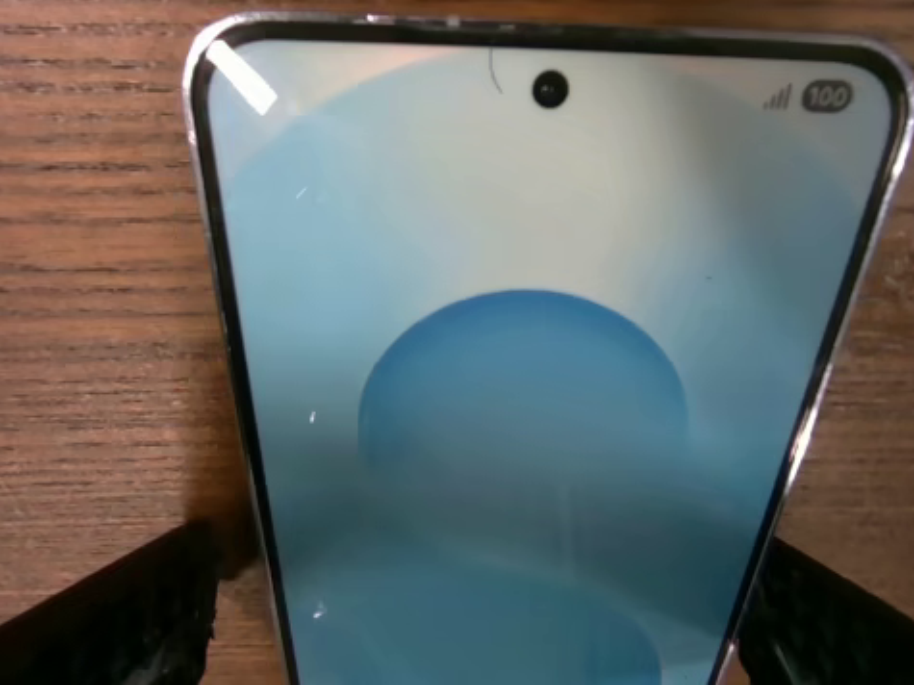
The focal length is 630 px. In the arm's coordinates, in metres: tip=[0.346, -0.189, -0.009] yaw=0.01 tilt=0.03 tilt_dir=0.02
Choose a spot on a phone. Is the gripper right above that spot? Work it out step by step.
Phone: at (543, 216)
Where the gripper would land: (476, 561)
Gap right in the picture ≈ 0.008 m
Gap up in the picture ≈ 0.055 m
Picture right, in the arm's axes = (cos(yaw), sin(yaw)) = (cos(0.01), sin(0.01)) = (1.000, 0.010)
Picture up, in the arm's axes = (-sin(yaw), cos(yaw)) = (-0.010, 1.000)
Move = gap right * picture right + gap up * picture up = 0.008 * (1.000, 0.010) + 0.055 * (-0.010, 1.000) = (0.007, 0.055) m
Goal = tip + move = (0.346, -0.189) + (0.007, 0.055) = (0.353, -0.134) m
Length of the move = sqrt(0.007^2 + 0.055^2) = 0.055 m
Lined up (within 0.02 m)? 0.055 >= 0.02, so no
